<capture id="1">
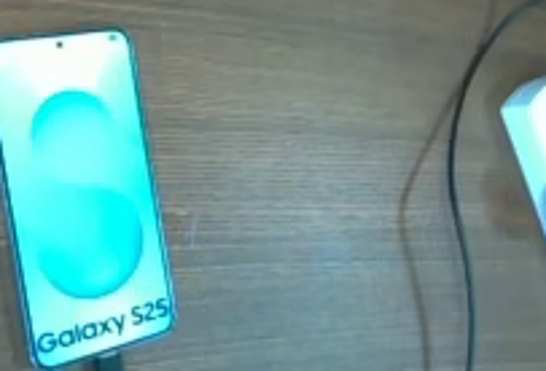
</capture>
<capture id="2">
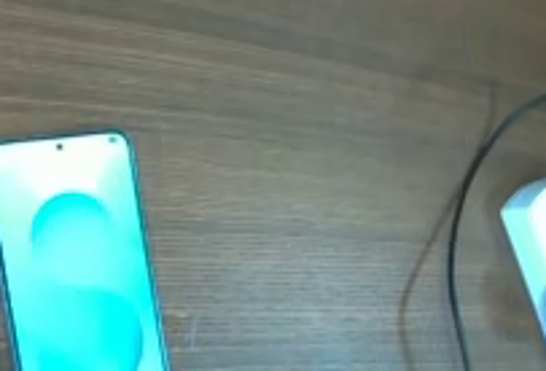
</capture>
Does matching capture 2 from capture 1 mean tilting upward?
Yes
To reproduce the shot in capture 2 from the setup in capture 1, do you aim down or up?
Up
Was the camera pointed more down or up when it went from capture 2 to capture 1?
Down
